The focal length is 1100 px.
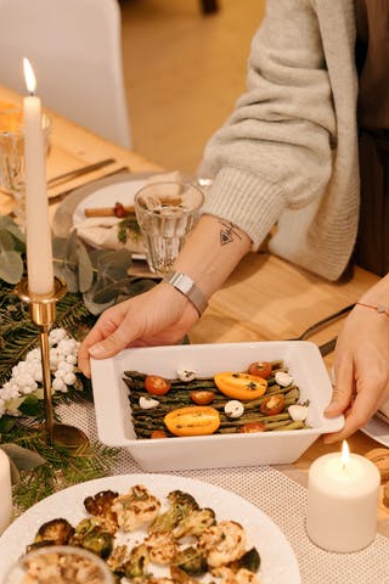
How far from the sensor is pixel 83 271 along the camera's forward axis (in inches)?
61.7

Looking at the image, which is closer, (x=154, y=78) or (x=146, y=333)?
(x=146, y=333)

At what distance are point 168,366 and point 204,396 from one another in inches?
3.4

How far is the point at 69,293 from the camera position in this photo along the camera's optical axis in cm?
158

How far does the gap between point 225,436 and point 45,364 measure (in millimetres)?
219

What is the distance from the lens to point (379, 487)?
3.99 feet

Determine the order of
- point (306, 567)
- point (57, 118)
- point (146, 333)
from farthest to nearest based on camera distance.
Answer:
point (57, 118) > point (146, 333) > point (306, 567)

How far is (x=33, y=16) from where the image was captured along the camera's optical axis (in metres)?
2.69

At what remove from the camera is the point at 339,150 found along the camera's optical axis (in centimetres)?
169

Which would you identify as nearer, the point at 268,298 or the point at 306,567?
the point at 306,567

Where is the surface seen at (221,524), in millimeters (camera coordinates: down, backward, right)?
(244, -1147, 29)

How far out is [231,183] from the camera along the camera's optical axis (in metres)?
1.60

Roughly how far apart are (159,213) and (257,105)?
0.86ft

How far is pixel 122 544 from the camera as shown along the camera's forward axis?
45.1 inches

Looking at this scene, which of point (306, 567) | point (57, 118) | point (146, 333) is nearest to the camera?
point (306, 567)

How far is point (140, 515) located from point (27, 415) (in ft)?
0.84

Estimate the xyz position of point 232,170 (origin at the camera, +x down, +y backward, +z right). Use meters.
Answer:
(-0.18, -1.61, 0.06)

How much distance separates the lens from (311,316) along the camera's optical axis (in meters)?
1.63

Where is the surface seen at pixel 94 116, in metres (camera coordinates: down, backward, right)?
(-0.42, -2.64, -0.24)

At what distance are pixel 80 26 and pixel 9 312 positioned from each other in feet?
4.08

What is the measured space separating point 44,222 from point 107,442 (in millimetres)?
265

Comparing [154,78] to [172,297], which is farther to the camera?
[154,78]

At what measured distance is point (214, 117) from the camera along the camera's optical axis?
4601mm
